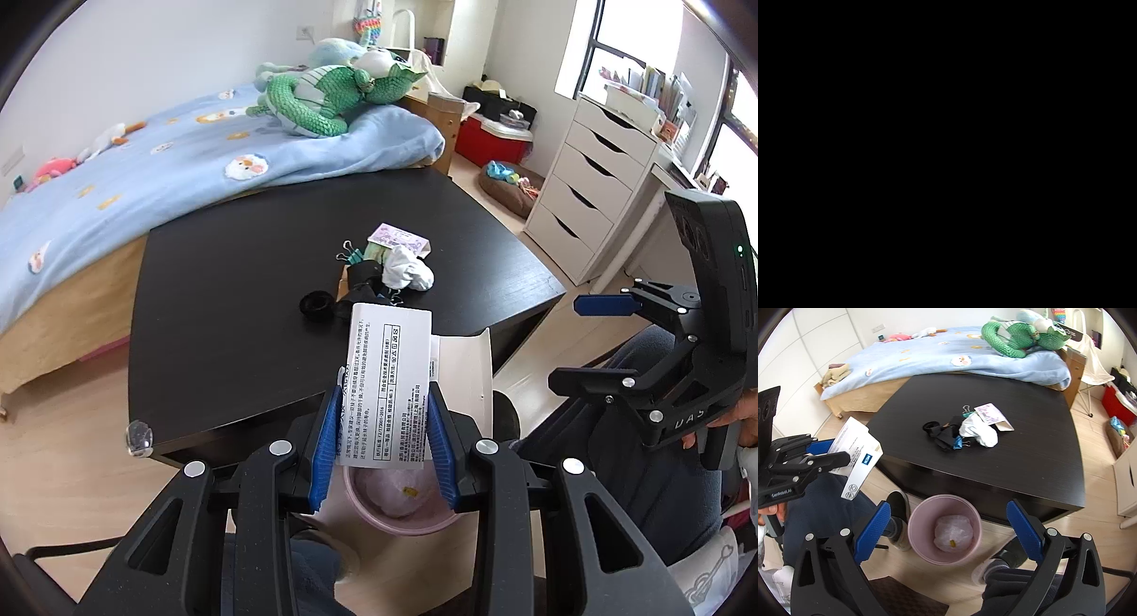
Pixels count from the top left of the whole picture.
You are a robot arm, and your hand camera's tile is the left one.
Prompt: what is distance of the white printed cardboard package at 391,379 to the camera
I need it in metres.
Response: ~0.110 m

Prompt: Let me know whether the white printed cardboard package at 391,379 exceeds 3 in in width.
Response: No

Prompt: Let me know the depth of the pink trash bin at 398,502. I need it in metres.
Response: ~0.492 m

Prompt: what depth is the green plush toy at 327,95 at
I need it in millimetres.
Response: ~477 mm

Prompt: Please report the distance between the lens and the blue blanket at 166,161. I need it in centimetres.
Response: ~51.1 cm

